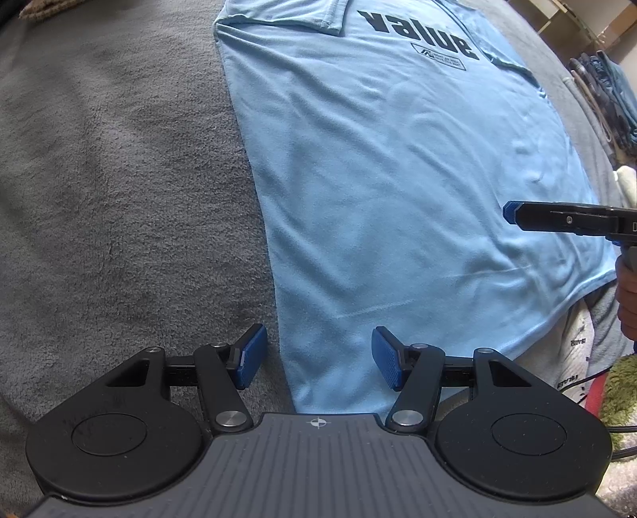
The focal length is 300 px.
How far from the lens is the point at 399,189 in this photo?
19.8cm

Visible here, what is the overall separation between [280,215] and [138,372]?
0.12 metres

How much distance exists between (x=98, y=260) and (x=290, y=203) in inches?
4.88

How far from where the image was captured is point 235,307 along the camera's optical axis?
160mm

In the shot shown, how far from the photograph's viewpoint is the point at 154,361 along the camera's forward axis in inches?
3.27

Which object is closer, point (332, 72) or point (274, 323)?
point (274, 323)

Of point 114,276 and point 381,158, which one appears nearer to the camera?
point 114,276

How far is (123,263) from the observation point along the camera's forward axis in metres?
0.15

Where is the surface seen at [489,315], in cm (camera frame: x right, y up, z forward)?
(12.8, -4.0, 19.9)

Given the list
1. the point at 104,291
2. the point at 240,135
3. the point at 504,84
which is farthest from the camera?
the point at 504,84

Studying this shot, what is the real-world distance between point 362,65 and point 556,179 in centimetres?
27.2

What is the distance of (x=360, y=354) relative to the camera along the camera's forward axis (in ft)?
0.56

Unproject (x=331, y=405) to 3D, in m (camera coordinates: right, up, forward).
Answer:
(0.006, -0.082, 0.159)

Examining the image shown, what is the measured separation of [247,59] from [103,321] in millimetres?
212

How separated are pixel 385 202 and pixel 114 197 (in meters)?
0.18

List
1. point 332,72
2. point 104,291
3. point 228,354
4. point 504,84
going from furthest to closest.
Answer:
point 504,84 > point 332,72 > point 104,291 > point 228,354

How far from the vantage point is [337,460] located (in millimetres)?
49

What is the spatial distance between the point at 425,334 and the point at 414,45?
11.77 inches

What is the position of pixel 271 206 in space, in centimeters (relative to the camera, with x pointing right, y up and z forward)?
(-2.8, 3.3, 17.2)

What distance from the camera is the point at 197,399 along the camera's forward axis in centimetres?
13.8

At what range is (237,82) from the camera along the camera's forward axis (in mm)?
183

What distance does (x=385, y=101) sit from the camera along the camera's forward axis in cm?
21.6
